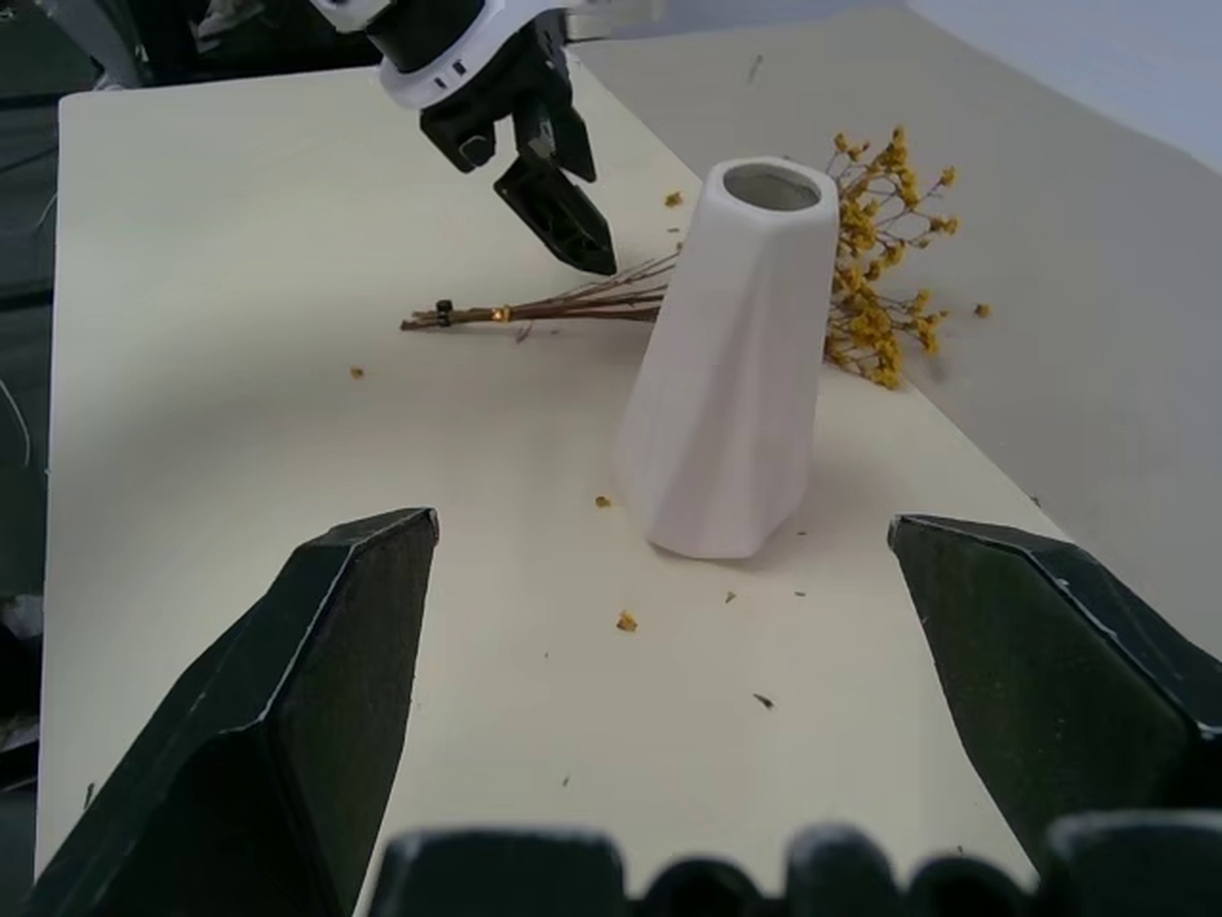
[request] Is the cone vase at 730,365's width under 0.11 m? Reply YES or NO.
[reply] YES
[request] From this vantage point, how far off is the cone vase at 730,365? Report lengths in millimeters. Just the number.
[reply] 247
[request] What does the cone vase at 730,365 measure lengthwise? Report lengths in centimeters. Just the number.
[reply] 15.0
